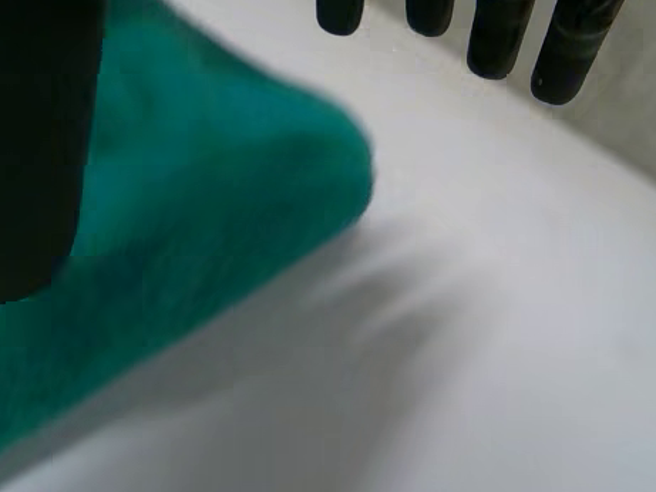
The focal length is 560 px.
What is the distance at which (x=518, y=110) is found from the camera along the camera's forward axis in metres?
0.583

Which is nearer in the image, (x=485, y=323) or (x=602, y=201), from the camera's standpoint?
(x=485, y=323)

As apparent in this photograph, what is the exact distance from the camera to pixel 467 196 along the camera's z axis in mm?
386

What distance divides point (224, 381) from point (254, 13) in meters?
0.400

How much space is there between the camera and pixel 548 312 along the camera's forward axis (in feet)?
1.056

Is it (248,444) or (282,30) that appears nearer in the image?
(248,444)

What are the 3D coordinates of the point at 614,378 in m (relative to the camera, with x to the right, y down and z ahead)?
(0.152, 0.071, 0.301)

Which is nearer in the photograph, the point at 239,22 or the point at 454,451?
the point at 454,451

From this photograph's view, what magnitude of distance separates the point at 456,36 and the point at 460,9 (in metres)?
0.030

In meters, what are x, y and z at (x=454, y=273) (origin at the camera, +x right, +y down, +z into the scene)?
(0.071, 0.016, 0.319)

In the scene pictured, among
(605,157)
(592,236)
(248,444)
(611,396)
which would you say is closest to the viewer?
(248,444)

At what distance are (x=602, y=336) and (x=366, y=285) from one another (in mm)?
146

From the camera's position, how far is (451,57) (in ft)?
2.121

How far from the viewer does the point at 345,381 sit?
24.4cm

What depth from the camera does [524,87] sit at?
0.628 metres

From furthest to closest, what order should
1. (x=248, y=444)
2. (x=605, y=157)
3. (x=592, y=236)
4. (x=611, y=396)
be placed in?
(x=605, y=157)
(x=592, y=236)
(x=611, y=396)
(x=248, y=444)

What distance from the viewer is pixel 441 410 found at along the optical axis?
0.251 m

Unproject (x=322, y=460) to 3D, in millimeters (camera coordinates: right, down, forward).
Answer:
(-2, 82, 216)

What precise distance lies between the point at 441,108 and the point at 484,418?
318 millimetres

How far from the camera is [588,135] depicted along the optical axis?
23.60 inches

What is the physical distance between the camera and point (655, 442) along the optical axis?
27.9 centimetres

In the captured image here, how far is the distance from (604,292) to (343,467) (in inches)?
8.96

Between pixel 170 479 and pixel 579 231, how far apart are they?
0.333 meters
